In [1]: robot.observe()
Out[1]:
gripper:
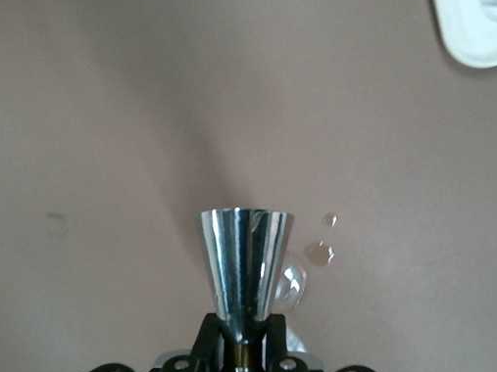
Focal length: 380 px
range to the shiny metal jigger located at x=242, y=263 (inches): 5
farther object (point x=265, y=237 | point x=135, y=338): point x=135, y=338
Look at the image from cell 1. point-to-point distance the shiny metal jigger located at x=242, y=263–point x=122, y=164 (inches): 10
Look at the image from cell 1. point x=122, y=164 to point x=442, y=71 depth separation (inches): 2
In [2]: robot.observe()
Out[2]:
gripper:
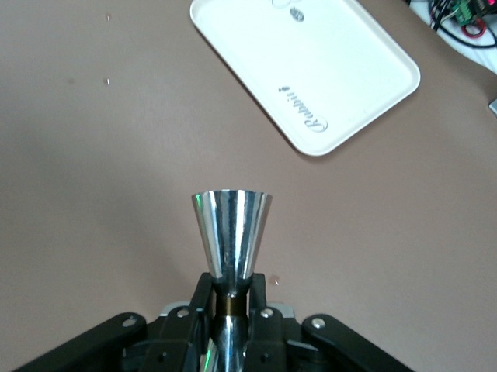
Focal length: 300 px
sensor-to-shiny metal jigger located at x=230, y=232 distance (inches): 5
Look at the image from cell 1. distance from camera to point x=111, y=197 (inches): 15
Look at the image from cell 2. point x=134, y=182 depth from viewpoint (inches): 15
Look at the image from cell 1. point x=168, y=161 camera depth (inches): 14
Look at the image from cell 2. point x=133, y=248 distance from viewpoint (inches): 14
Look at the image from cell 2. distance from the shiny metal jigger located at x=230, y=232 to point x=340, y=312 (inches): 11
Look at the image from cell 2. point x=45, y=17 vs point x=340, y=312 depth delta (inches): 4
